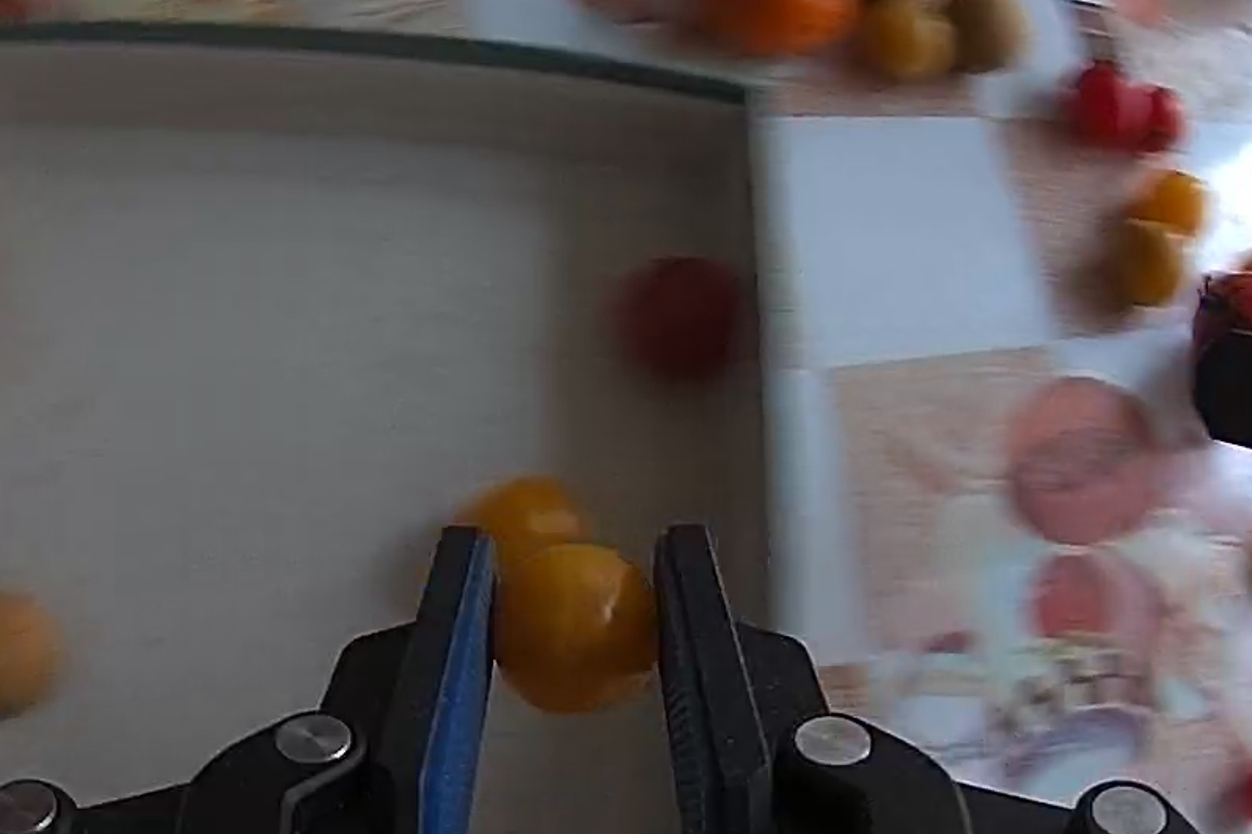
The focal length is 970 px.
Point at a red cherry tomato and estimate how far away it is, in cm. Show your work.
Position in the image: (685, 300)
Edges: (618, 318), (742, 318)
Apparent span = 742 - 618 = 124 px
True span: about 2.5 cm
Distance from the camera = focal length * true span / apparent span = 970 * 2.5 / 124 = 19.6 cm
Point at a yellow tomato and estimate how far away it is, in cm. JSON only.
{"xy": [571, 611], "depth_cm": 11.0}
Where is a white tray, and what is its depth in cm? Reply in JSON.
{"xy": [300, 286], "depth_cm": 19.5}
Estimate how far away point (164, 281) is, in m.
0.192
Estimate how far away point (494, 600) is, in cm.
11.5
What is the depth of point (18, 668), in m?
0.141
